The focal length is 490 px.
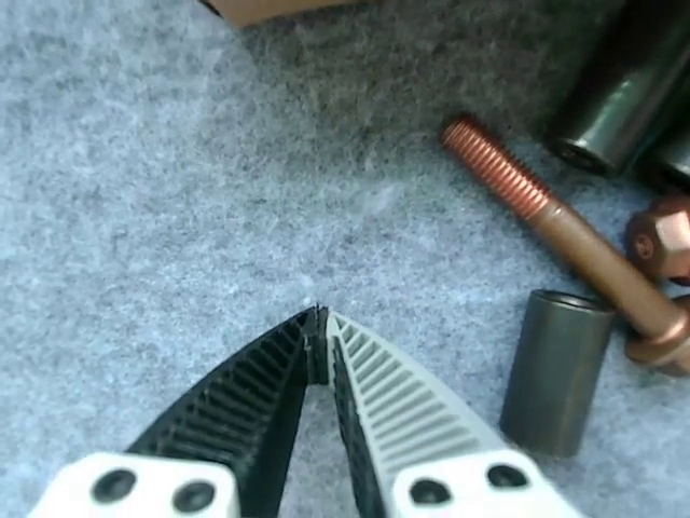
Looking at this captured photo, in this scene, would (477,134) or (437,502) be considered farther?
(477,134)

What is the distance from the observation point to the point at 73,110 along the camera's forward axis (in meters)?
0.146

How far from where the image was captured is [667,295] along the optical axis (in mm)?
133

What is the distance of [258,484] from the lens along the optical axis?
0.087 metres

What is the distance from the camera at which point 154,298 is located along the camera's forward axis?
5.87 inches

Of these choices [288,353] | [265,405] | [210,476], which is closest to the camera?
[210,476]

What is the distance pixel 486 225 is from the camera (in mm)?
140

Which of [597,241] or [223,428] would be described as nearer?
[223,428]

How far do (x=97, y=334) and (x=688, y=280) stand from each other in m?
0.169

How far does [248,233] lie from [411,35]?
73 millimetres

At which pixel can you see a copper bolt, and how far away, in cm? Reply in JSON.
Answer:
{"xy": [561, 231], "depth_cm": 13.0}

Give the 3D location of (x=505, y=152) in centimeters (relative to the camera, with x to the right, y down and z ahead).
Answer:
(4.3, -2.8, 13.2)

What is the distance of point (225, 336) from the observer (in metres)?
0.148

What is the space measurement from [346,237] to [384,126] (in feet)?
0.111

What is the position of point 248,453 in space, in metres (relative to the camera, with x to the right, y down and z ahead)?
(-0.017, 0.035, 0.087)

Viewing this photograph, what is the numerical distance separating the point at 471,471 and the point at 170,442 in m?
0.052

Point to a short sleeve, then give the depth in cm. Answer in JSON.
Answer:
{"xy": [555, 372], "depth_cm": 12.9}

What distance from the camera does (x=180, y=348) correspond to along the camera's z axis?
150 mm

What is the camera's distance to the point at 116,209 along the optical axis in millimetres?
148
